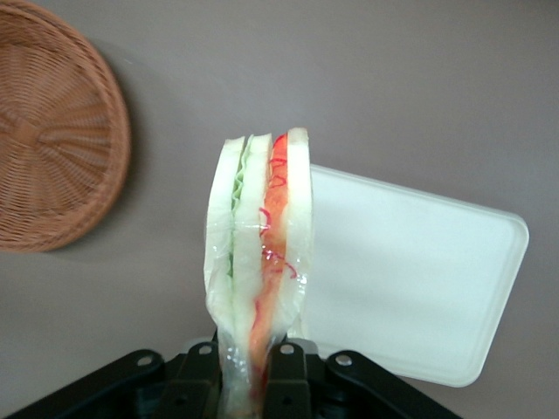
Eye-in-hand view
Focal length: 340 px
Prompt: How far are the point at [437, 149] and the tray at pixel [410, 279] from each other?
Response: 18.6 cm

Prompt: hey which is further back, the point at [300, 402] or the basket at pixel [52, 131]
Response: The basket at pixel [52, 131]

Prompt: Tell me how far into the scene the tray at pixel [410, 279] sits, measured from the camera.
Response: 48.5 cm

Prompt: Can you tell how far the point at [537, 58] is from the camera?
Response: 44.2 cm

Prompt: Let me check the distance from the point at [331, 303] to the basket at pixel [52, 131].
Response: 44.0 cm

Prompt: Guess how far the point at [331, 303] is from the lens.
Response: 48.9 cm

